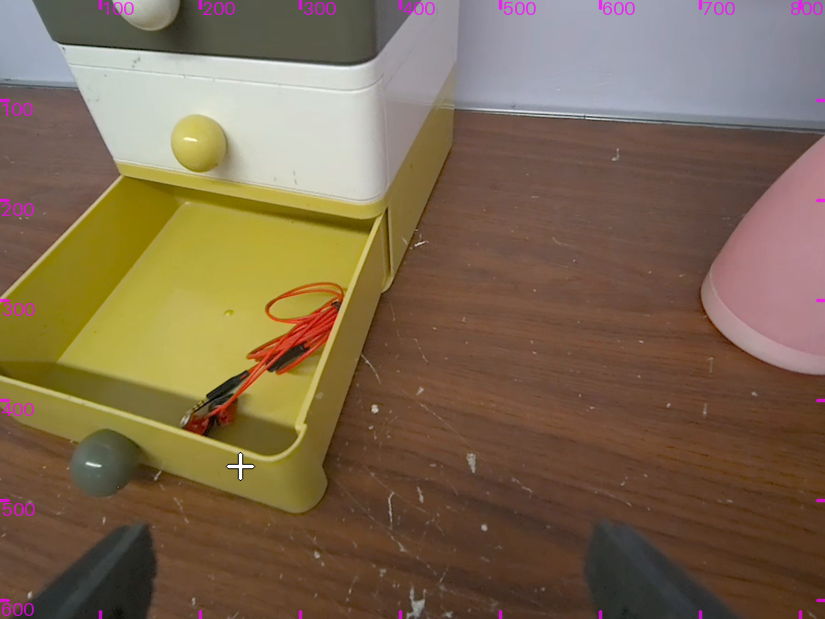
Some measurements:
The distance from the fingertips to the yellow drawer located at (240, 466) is 12.5 centimeters.
